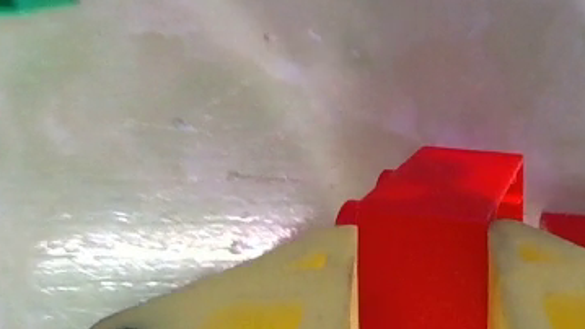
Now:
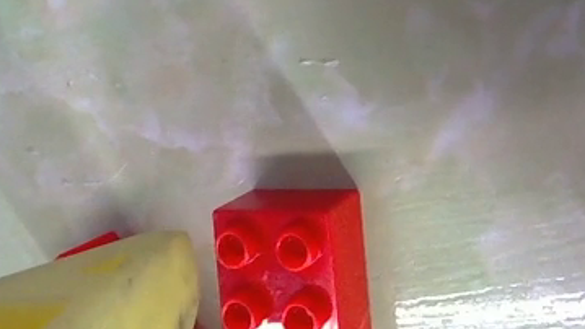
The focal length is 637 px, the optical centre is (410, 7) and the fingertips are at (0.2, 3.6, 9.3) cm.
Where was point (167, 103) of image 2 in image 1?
[431, 88]
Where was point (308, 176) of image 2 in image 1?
out of view
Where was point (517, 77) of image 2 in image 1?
out of view
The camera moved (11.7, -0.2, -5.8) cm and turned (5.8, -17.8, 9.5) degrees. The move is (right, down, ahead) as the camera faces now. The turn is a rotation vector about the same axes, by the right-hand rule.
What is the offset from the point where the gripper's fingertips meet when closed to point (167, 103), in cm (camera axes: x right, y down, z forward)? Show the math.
In image 1: (431, 88)
Lens distortion: small
With the camera's turn undone = (431, 88) rotated by (-5.8, 17.8, -9.5) degrees = (660, 140)
Parallax in x = 660 - 167 = 493 px
Pixels from centre = 660 - 410 = 250 px
Depth = (focal length · move right - pixels from centre · move ahead) / parallax = (637 · 11.7 - 250 · (-5.8)) / 493 = (7452.9 - (-1450)) / 493 = 8902.9 / 493 = 18.1 cm
Right of the camera = (x - centre x) · depth / focal length = (167 - 410) · 18.1 / 637 = -6.9 cm
Down from the camera = (y - centre y) · depth / focal length = (103 - 7) · 18.1 / 637 = 2.7 cm
From the fingertips = (right, down, depth) - fingertips = (-6.9, 2.7, 18.1) - (0.2, 3.6, 9.3) = (-7.1, -0.9, 8.8) cm
Between the fingers? no
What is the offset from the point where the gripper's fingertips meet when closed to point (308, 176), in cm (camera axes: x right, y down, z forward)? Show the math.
In image 1: out of view, so can't triangulate
Depth ≈ 16.7 cm
Right of the camera = (x - centre x) · depth / focal length = (308 - 410) · 16.7 / 637 = -2.7 cm
Down from the camera = (y - centre y) · depth / focal length = (176 - 7) · 16.7 / 637 = 4.4 cm
From the fingertips = (right, down, depth) - fingertips = (-2.7, 4.4, 16.7) - (0.2, 3.6, 9.3) = (-2.9, 0.8, 7.4) cm
Between the fingers? no
